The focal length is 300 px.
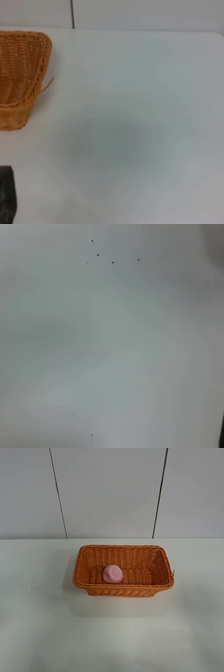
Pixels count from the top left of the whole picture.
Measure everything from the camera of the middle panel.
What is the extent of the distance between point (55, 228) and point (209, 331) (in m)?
0.28

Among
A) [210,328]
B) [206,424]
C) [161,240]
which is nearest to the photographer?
[206,424]

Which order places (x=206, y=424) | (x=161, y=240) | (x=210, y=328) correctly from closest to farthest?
(x=206, y=424) < (x=210, y=328) < (x=161, y=240)

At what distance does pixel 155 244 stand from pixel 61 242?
0.475ft

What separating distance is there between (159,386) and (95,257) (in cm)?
21.0

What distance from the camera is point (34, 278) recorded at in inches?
16.65

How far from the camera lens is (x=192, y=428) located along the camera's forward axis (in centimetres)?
33.5

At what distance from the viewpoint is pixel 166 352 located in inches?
14.78

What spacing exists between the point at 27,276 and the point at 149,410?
248 millimetres

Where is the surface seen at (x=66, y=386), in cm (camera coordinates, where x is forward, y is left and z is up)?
(35.1, 5.3, -5.9)

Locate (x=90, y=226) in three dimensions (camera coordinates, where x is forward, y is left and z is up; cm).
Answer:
(47.1, 3.4, 17.5)

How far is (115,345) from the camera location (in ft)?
1.24

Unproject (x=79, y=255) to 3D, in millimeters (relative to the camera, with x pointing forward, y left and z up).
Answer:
(443, 49, 121)

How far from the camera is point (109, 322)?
393 millimetres

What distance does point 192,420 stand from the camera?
339 millimetres

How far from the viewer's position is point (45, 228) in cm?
46.9

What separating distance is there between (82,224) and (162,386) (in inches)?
11.21

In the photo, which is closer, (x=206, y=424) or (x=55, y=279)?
(x=206, y=424)

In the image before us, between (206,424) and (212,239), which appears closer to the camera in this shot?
(206,424)

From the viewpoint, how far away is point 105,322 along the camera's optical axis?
393mm

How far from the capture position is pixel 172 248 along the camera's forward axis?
45.6 cm

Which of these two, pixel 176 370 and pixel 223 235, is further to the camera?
pixel 223 235

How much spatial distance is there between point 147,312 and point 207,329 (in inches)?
3.08
